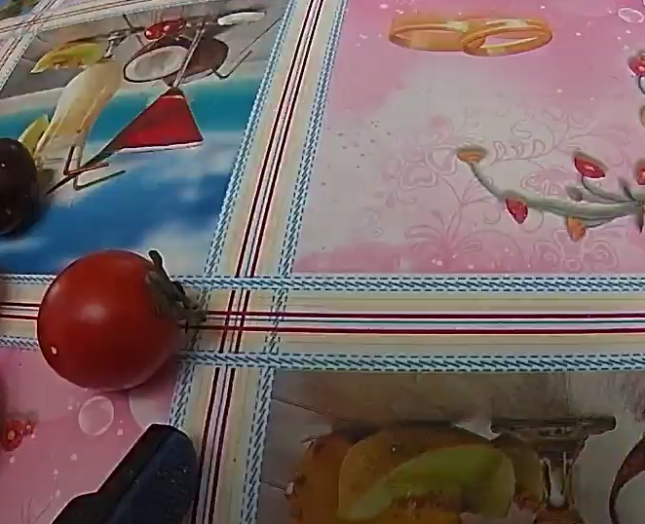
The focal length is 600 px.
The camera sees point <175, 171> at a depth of 6.7 inches.
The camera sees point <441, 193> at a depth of 5.8 inches.
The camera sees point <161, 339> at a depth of 4.7 inches.
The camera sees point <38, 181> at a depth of 6.5 inches.
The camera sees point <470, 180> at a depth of 5.9 inches.
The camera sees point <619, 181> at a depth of 5.5 inches.
